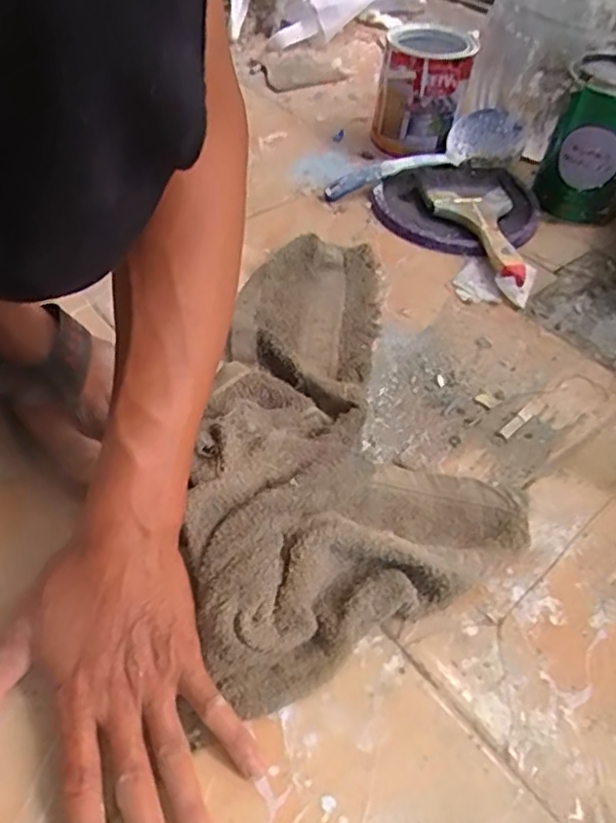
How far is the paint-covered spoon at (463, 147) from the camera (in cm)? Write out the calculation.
Edge pixels: (324, 190), (523, 147)
True span across the view ≈ 23.4 cm
Span in the image = sqrt((523 - 324)^2 + (190 - 147)^2) = 204 px
Focal length ≈ 650 px
Depth = focal length * true span / span in the image = 650 * 23.4 / 204 = 74.6 cm
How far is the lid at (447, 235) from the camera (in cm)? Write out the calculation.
Edge pixels: (371, 209), (539, 209)
True span across the view ≈ 18.6 cm
Span in the image = 539 - 371 = 168 px
Depth = focal length * true span / span in the image = 650 * 18.6 / 168 = 72.0 cm
